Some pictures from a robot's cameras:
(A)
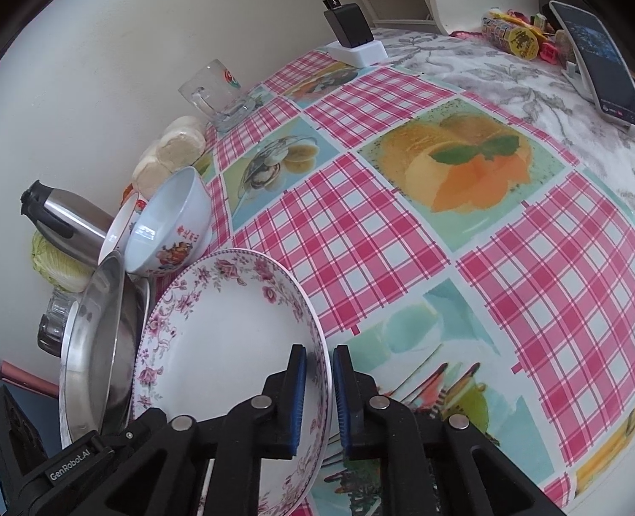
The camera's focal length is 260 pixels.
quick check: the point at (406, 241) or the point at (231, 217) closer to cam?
the point at (406, 241)

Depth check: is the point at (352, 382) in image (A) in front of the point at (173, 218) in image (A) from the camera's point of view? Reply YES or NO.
YES

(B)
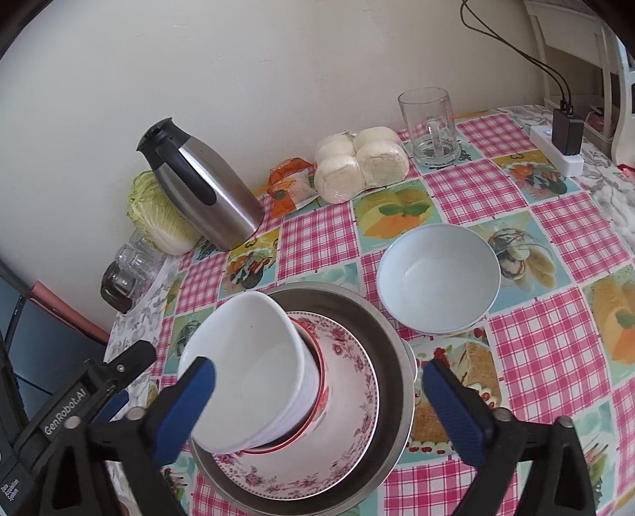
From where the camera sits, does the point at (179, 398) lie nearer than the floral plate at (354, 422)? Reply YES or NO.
YES

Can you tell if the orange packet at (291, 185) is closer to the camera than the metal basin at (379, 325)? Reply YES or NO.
NO

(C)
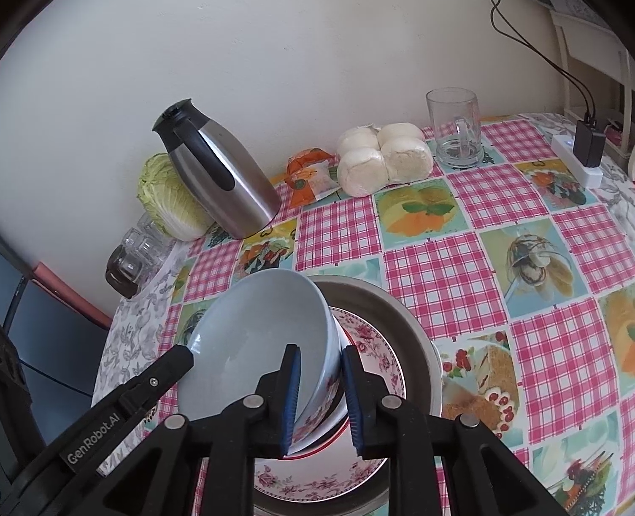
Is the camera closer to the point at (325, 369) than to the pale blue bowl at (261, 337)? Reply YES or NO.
YES

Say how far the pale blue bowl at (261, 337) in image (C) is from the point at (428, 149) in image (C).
approximately 33.6 centimetres

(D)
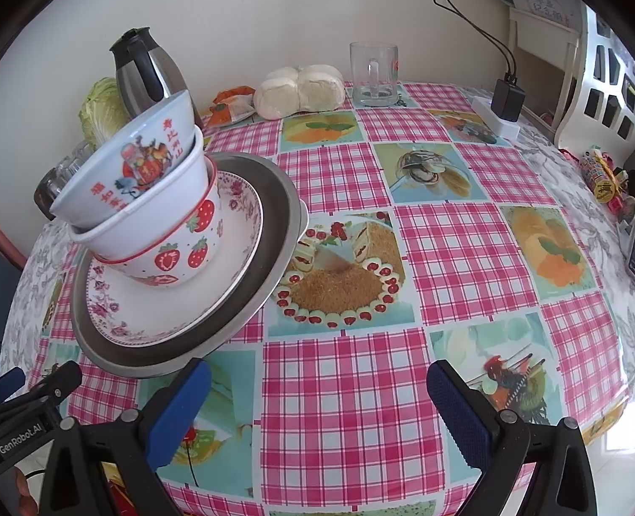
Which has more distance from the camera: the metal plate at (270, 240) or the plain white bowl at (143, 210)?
the metal plate

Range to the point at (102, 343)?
approximately 13.6 centimetres

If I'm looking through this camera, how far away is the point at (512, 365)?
approximately 14.7 centimetres

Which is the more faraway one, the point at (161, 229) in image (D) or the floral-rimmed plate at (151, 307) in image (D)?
the floral-rimmed plate at (151, 307) in image (D)

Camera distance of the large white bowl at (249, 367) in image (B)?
approximately 19.8 centimetres

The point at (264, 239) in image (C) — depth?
approximately 44.8 centimetres

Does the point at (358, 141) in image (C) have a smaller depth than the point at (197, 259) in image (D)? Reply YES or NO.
NO

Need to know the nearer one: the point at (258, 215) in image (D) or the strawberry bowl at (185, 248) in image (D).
the strawberry bowl at (185, 248) in image (D)

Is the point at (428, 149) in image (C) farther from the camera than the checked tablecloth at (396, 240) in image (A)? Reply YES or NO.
YES

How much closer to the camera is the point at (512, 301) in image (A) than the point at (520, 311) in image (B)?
10.2 centimetres

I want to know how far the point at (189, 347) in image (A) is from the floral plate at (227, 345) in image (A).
approximately 4.6 centimetres

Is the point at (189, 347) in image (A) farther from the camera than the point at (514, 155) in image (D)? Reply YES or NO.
NO

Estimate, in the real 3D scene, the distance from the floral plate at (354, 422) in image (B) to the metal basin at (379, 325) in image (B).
approximately 8.6 centimetres

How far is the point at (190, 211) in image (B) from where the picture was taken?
approximately 42.3 centimetres

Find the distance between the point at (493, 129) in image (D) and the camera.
approximately 33.0 centimetres

